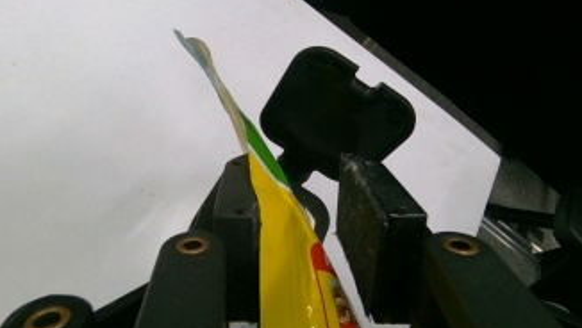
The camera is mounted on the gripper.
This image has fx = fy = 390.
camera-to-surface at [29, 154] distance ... 26.6 cm.
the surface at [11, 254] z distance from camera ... 23.3 cm.
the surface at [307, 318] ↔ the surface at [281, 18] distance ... 41.6 cm.
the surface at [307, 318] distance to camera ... 7.8 cm.
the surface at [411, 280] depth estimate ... 8.3 cm.
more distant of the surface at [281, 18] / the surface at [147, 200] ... The surface at [281, 18].
